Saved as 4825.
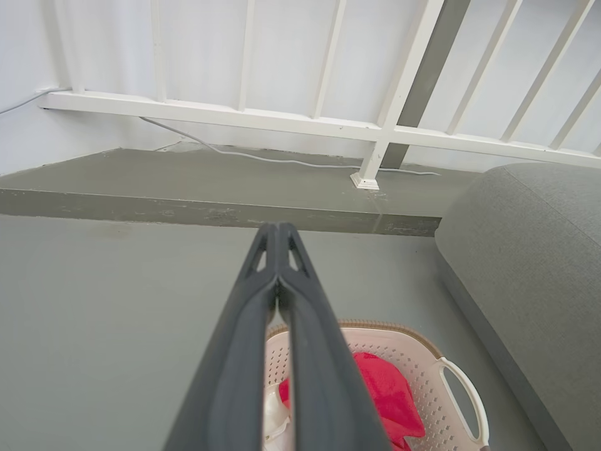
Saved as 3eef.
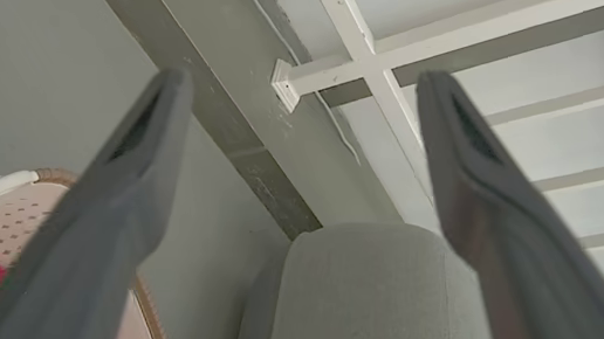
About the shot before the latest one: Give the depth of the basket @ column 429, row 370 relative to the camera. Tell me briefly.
The basket @ column 429, row 370 sits about 18.4 inches away.
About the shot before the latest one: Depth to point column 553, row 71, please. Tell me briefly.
I'd say 32.0 inches.
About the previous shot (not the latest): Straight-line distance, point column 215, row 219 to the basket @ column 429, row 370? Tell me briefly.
They're about 21.3 inches apart.
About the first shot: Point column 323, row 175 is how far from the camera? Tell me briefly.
Point column 323, row 175 sits about 37.2 inches away.
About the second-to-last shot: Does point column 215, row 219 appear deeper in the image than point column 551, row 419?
Yes
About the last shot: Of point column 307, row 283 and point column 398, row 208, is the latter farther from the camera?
Yes
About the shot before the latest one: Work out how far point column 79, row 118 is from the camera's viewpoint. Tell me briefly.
Roughly 27.8 inches.
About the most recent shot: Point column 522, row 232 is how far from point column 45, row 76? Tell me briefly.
Just about 25.0 inches.
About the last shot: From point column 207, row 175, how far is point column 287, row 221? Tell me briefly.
The distance is about 8.0 inches.
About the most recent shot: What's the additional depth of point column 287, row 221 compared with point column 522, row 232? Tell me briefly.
Depth difference is 36.9 inches.
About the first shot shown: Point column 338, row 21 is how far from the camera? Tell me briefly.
Point column 338, row 21 sits about 25.4 inches away.
